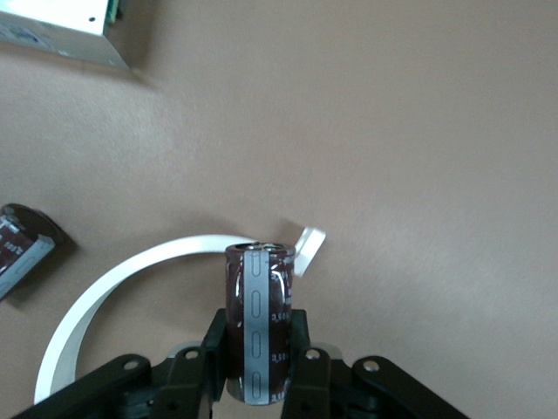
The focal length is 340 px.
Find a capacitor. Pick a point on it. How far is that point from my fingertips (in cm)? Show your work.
Where the fingertips would meet: at (260, 341), depth ≈ 16.4 cm
Capacitor: at (260, 268), depth ≈ 12.9 cm
Ahead = object depth - fingertip depth = 12.9 - 16.4 = -3.5 cm
Right of the fingertips ≈ 0.2 cm
Down from the fingertips ≈ -4.1 cm
Distance = √(ahead² + right² + down²) = √((-3.5)² + 0.2² + (-4.1)²) = 5.4 cm
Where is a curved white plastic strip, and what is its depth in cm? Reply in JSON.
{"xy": [57, 371], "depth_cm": 16.1}
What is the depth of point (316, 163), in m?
0.196
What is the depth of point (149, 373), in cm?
11.1
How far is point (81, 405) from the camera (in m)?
0.091
